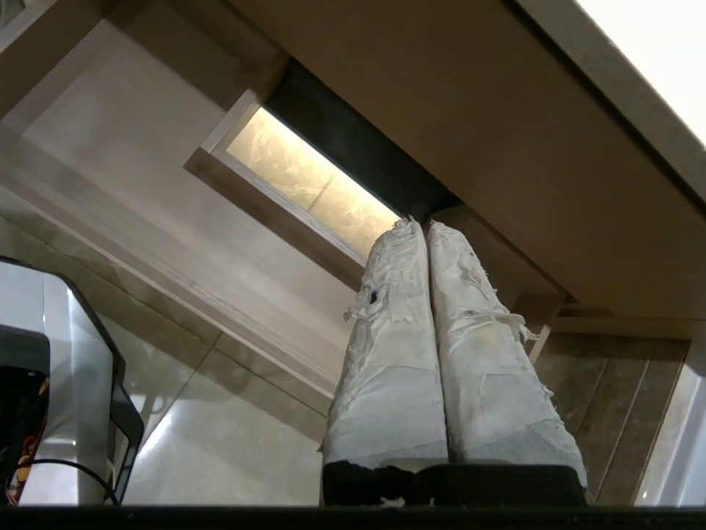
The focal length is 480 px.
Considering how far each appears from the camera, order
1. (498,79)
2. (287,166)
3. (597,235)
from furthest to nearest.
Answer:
(287,166)
(597,235)
(498,79)

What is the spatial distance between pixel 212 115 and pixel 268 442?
25.29 inches

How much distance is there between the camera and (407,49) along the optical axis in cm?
50.7

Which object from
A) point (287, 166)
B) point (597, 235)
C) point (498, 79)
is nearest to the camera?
point (498, 79)

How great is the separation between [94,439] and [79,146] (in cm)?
41.7

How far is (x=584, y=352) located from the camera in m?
0.87

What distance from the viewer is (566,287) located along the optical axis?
0.79m

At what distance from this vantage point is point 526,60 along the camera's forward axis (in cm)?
42.1

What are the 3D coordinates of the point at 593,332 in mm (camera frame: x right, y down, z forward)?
(449, 126, 860)

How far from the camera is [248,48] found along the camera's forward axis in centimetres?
73.4

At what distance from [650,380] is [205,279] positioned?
0.71 m

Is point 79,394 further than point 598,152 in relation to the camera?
Yes

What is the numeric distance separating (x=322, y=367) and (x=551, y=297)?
1.441 feet

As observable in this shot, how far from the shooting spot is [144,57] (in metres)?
0.74

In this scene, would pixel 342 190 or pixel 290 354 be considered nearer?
pixel 290 354

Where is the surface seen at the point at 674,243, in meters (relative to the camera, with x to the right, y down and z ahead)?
(0.364, -0.025, 0.513)

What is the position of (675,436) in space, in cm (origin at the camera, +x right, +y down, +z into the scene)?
(47.2, 25.2, 66.2)

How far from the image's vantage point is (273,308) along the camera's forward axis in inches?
30.68

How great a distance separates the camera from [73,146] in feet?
2.29

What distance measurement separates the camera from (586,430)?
76.6 cm

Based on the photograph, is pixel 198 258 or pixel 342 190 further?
pixel 342 190

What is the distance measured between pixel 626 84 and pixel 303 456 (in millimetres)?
910

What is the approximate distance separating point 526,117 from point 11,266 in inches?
26.89
